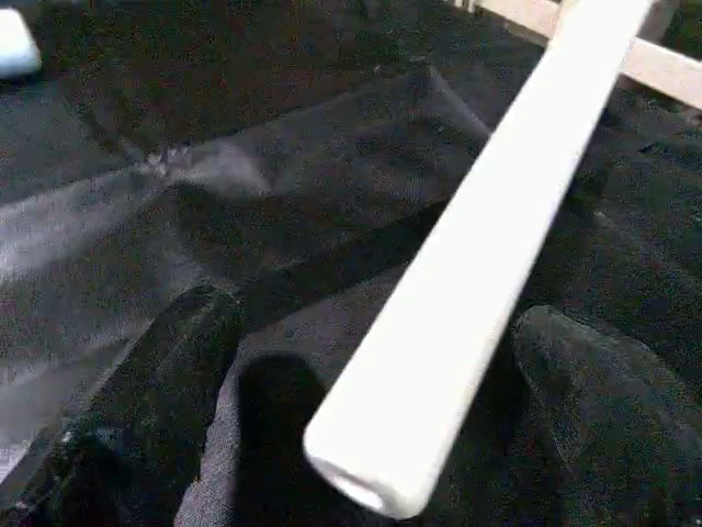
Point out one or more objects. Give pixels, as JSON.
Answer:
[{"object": "leg", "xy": [483, 251]}]

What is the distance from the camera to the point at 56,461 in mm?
56

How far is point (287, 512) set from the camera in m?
0.10

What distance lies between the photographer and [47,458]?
0.06 m

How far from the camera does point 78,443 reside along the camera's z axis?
0.190ft

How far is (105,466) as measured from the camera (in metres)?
0.06

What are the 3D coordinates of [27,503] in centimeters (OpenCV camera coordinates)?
(-4.0, 2.9, 5.4)

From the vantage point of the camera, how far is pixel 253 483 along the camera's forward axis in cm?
10.1

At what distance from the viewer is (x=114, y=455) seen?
2.40 inches

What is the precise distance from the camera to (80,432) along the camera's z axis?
0.192 ft
